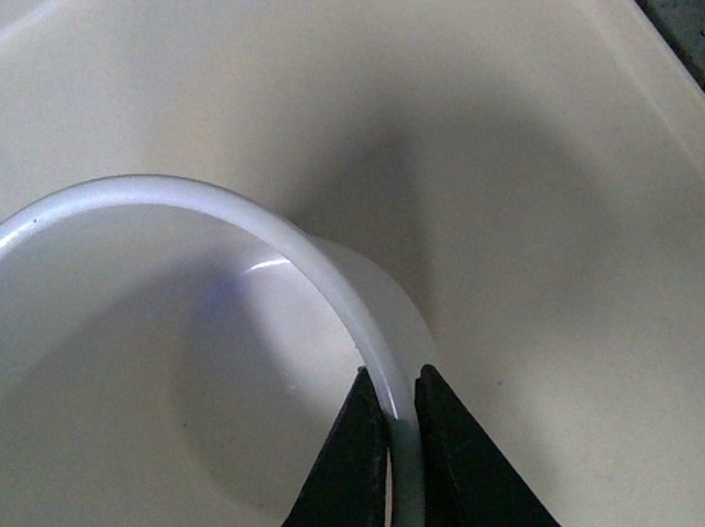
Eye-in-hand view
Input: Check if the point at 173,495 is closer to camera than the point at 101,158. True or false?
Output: true
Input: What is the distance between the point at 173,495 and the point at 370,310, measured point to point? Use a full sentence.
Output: The distance of the point at 173,495 from the point at 370,310 is about 10 centimeters.
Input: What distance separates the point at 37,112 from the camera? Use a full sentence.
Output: The point at 37,112 has a depth from the camera of 20 centimeters.
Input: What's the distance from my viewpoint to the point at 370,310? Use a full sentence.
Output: The camera depth at the point at 370,310 is 9 centimeters.
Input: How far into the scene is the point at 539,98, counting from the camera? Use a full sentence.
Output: The range from the camera to the point at 539,98 is 18 centimeters.
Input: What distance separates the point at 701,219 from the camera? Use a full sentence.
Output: From the lens, the point at 701,219 is about 17 centimeters away.
